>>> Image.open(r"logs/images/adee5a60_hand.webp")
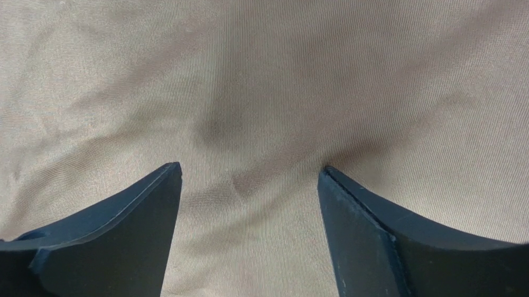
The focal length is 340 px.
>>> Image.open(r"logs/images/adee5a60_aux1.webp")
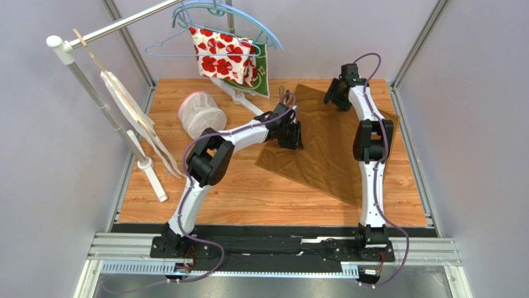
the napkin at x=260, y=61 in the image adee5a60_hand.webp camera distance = 14.0 cm.
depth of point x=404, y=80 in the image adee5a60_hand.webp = 13.1 cm.
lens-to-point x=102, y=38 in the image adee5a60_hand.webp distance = 15.1 cm.
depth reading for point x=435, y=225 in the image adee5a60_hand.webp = 8.3 cm.
